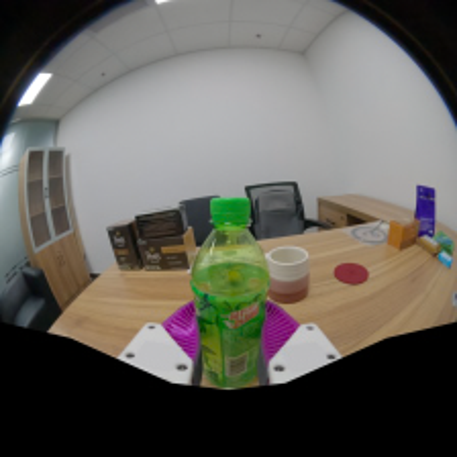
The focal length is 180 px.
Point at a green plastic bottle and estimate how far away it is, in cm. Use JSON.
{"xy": [229, 296], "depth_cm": 9.3}
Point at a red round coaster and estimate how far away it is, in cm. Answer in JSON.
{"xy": [351, 272], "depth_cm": 32.0}
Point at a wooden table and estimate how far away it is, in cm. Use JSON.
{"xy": [368, 292], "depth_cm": 24.3}
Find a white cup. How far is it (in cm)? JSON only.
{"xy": [288, 272], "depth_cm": 27.3}
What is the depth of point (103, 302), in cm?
32.2
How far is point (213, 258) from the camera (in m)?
0.098
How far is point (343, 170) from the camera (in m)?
1.452
